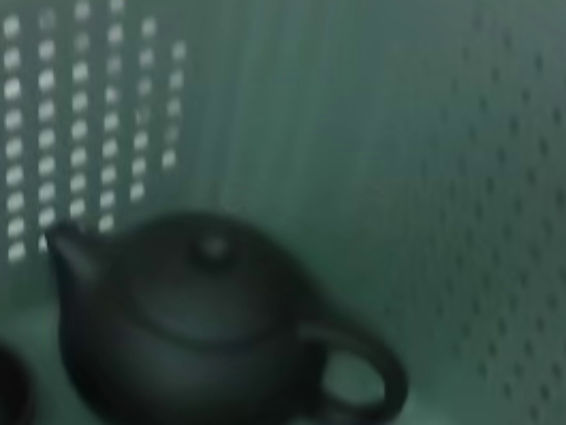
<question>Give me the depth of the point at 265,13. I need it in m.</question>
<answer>0.369 m.</answer>
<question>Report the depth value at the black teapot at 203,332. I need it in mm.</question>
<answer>370 mm.</answer>
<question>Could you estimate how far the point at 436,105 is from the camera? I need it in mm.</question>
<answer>352 mm.</answer>
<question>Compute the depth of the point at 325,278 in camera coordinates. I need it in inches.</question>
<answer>16.5 in.</answer>
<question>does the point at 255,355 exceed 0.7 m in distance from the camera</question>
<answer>Nope.</answer>
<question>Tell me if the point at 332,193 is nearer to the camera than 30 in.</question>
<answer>Yep.</answer>
